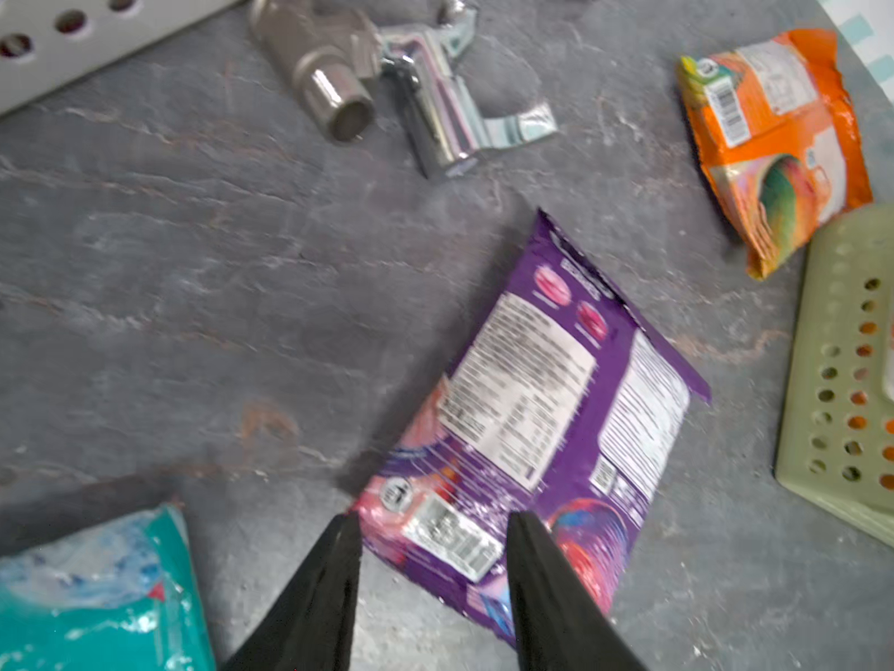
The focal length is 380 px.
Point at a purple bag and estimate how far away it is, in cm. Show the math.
Pixel: (546, 423)
Edges: (450, 606), (636, 310)
Apparent size = sqrt((636 - 450)^2 + (606 - 310)^2) = 350 px
Actual size: about 14.6 cm
Depth = focal length * actual size / apparent size = 380 * 14.6 / 350 = 15.9 cm
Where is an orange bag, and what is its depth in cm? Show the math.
Pixel: (770, 110)
Edges: (754, 45), (801, 245)
Apparent size = sqrt((801 - 754)^2 + (245 - 45)^2) = 205 px
Actual size: about 12.4 cm
Depth = focal length * actual size / apparent size = 380 * 12.4 / 205 = 23.0 cm
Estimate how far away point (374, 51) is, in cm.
13.3
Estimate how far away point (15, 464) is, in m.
0.11
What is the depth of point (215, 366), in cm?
13.2
